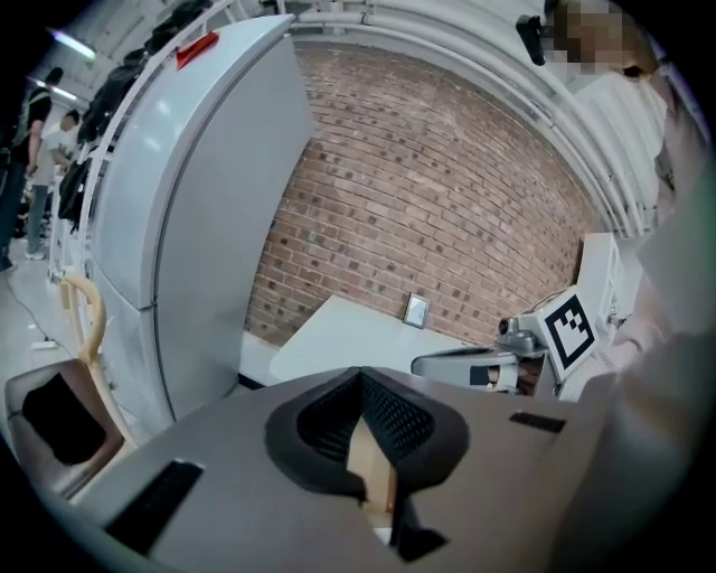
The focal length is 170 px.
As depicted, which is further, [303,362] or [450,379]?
[303,362]

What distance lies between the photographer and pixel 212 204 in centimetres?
35.0

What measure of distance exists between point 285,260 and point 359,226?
0.399 metres

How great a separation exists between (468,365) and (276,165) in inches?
31.42

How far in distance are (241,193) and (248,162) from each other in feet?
0.326

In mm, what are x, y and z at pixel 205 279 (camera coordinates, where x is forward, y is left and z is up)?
(425, 478, 22)

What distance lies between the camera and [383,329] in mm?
610

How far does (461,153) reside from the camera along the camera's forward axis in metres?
0.713

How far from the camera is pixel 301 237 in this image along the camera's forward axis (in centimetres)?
78.5

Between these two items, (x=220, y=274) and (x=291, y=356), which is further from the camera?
(x=220, y=274)

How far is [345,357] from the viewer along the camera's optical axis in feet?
1.118

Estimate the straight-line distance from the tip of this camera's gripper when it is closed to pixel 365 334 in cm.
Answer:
40.8

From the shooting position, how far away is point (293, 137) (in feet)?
1.751

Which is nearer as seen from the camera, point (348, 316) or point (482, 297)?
point (348, 316)

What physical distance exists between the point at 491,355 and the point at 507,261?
3.381ft

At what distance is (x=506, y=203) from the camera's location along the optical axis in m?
0.749

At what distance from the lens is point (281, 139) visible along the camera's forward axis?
477 millimetres

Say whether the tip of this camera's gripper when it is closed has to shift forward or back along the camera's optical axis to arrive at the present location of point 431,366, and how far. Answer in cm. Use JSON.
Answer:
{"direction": "forward", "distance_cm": 3.7}

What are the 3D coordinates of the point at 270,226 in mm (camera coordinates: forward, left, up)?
(704, 402, 275)

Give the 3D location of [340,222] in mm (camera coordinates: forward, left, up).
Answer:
(775, 81, 306)

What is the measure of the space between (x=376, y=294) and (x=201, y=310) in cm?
72.2

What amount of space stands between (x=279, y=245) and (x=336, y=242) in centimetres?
29.0

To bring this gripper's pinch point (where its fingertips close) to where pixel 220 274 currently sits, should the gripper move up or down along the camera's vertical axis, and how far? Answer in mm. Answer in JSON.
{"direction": "up", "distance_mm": 94}

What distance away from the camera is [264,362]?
0.853m

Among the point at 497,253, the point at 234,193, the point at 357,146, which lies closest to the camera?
the point at 234,193

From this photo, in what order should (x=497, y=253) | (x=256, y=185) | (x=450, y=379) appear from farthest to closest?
(x=497, y=253) → (x=256, y=185) → (x=450, y=379)

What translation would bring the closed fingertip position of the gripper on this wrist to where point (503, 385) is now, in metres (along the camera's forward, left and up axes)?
(0.002, -0.125, -0.037)
